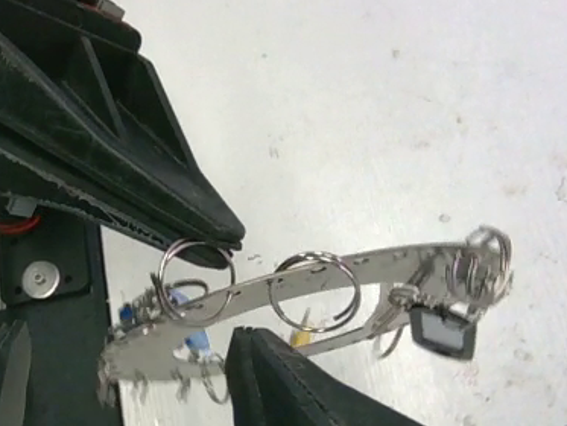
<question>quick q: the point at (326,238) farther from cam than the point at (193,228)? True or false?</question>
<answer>True.</answer>
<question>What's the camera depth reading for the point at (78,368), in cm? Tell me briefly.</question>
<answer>The depth of the point at (78,368) is 44.1 cm.</answer>
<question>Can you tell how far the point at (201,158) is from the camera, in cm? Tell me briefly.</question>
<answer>The estimated depth of the point at (201,158) from the camera is 50.3 cm.</answer>
